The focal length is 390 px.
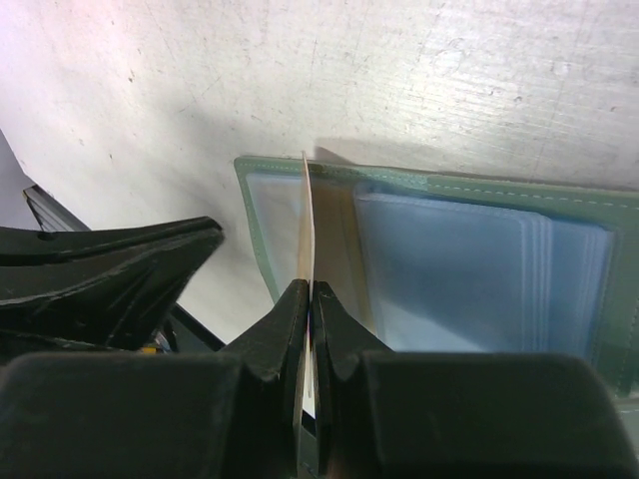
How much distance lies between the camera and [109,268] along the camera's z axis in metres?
0.179

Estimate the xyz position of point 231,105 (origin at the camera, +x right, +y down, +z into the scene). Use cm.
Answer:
(-3.8, -5.8, 17.2)

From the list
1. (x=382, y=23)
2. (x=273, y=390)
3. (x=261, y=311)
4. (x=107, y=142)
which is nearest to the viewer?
(x=273, y=390)

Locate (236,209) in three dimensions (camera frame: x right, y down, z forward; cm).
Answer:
(-4.4, -1.6, 21.2)

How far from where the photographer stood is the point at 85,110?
287 mm

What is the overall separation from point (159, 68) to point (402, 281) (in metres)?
0.158

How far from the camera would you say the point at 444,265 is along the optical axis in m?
0.133

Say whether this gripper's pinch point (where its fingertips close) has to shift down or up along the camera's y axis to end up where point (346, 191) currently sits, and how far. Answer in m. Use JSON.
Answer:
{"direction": "up", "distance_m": 0.036}

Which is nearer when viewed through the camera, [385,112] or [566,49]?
[566,49]

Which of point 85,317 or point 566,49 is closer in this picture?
point 566,49

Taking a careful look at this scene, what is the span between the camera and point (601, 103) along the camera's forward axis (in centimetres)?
8.6

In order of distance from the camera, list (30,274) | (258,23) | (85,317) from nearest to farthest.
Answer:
(258,23) < (30,274) < (85,317)

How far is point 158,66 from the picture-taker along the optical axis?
0.195 m

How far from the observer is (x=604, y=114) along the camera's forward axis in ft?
0.283

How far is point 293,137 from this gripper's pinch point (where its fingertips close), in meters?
0.059

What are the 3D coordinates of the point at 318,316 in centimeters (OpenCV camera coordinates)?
(0.0, 2.1, 10.5)

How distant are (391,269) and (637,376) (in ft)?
0.260

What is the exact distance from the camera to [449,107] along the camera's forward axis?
109 millimetres

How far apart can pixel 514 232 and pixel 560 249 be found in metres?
0.012

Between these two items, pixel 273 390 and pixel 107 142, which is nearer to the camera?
pixel 273 390

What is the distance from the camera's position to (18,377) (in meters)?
0.032

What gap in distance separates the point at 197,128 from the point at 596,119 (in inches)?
6.63

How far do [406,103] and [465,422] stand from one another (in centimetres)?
10.3

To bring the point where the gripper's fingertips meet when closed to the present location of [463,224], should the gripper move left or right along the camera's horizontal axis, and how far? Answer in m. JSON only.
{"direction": "right", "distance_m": 0.048}

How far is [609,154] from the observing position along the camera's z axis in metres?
0.089

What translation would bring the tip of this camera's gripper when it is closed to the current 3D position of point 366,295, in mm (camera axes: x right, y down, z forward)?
(24, 6, 22)
